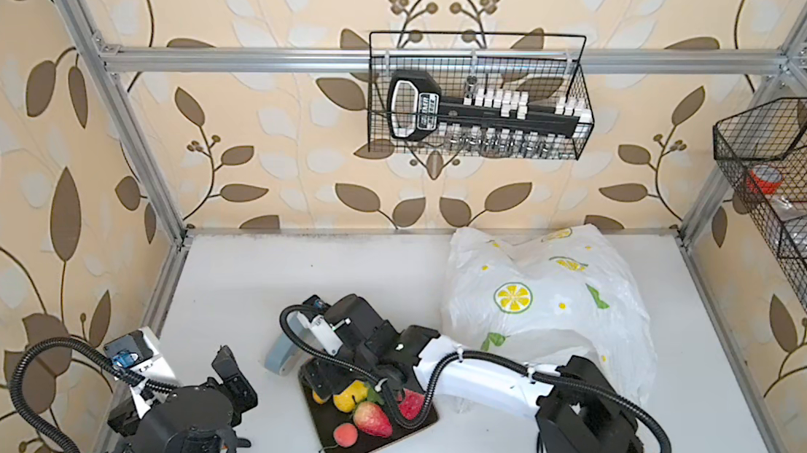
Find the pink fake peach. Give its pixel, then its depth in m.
(346, 434), 0.884 m
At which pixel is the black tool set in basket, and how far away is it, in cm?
(417, 111), 86.1 cm
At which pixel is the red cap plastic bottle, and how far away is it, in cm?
(799, 225), 71.4 cm
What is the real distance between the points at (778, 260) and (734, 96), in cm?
40.1
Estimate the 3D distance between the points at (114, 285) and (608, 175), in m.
1.017
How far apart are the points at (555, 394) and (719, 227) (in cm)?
83.4
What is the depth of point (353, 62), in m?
0.913
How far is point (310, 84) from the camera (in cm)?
98.5
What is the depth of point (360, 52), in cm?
91.2
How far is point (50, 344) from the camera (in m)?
0.520
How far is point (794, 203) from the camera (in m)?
0.845
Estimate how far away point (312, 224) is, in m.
1.252
